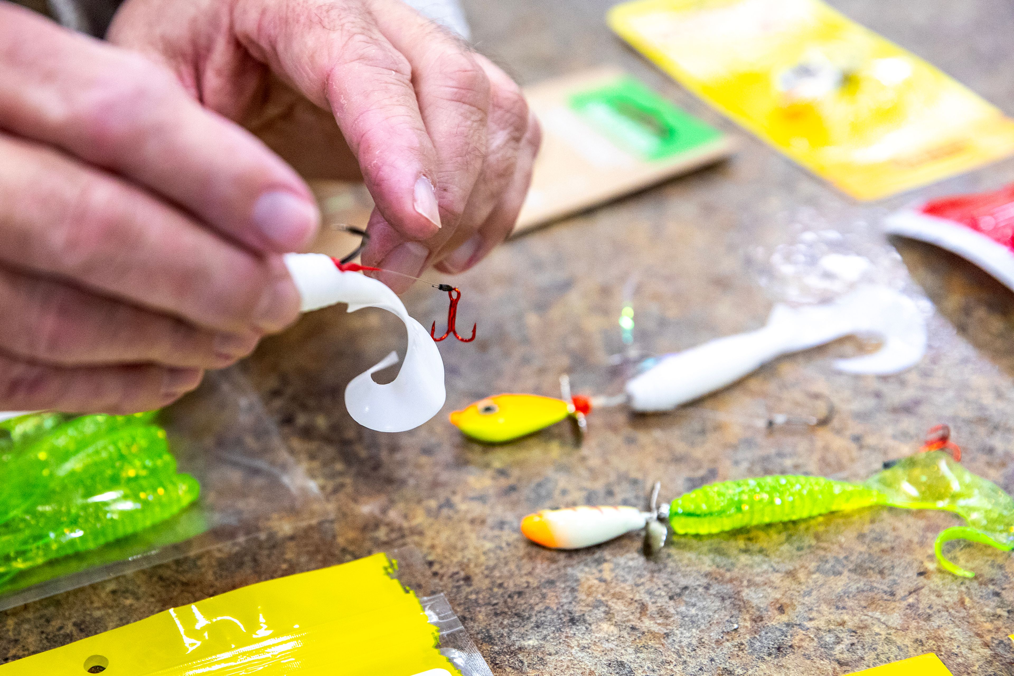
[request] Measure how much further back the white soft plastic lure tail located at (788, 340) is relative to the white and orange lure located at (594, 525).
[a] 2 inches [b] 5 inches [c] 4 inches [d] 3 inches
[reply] [a]
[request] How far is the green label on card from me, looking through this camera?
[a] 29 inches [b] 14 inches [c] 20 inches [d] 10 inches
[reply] [b]
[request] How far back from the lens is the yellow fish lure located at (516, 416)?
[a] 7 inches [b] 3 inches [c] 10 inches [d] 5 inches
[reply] [c]
